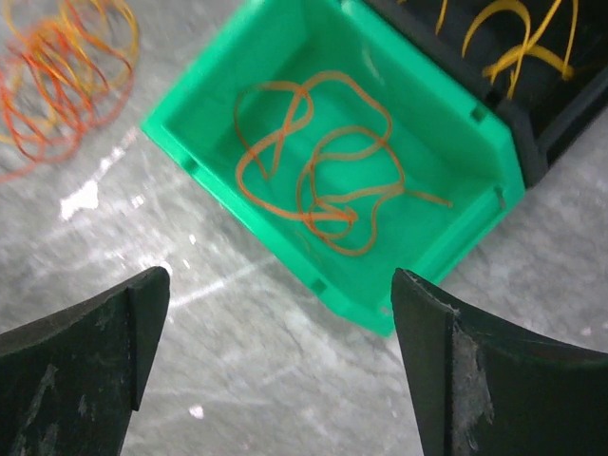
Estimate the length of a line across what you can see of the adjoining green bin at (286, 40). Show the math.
Real size: about 18.0 cm
Edge pixels: (221, 30), (461, 258)
Size in the image = sqrt((461 - 221)^2 + (258 - 30)^2) = 331 px
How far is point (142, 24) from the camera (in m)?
0.292
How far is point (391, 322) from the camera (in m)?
0.236
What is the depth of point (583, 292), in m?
0.266
